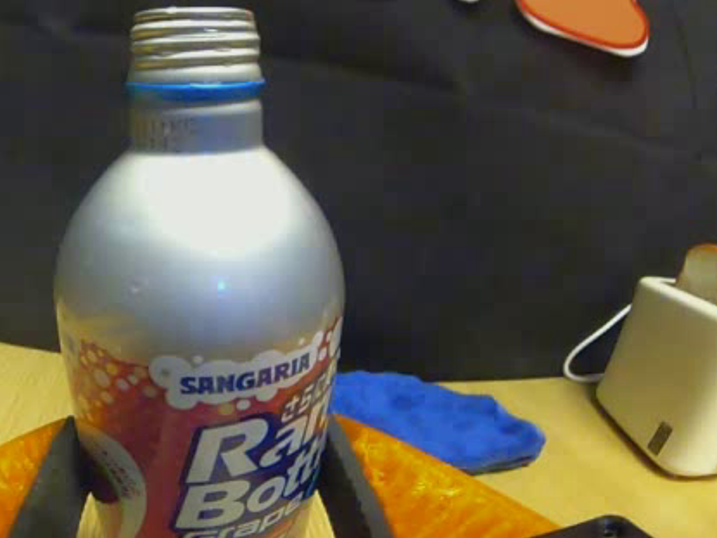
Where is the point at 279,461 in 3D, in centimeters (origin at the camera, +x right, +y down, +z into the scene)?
(-1.4, 4.6, 11.0)

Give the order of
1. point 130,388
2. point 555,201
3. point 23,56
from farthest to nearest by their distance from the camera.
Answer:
point 555,201, point 23,56, point 130,388

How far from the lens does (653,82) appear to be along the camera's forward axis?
47.8 centimetres

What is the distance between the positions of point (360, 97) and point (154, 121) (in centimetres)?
34.1

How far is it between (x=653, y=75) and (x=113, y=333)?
1.857ft

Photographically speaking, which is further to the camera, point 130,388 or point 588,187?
point 588,187

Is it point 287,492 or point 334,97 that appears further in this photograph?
point 334,97

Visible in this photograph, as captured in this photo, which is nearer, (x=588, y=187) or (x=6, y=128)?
(x=6, y=128)

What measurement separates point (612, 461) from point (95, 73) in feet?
1.807

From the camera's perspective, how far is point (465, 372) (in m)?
0.547

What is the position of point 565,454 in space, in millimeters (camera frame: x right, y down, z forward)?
(179, 173, 412)

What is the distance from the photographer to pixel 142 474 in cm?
10.2

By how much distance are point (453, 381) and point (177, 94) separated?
506 millimetres

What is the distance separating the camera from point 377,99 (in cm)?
41.0

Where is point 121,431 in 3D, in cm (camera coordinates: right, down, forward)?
(-4.4, 3.8, 9.8)

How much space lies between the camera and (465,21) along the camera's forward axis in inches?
15.81

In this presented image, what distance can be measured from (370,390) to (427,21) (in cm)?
32.7

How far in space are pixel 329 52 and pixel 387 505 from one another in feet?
1.203

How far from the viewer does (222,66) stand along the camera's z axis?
0.087 m

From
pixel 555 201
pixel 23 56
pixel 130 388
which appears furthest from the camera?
pixel 555 201

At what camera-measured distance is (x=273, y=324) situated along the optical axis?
94mm

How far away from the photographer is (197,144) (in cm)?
9.1

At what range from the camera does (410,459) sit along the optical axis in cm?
12.5
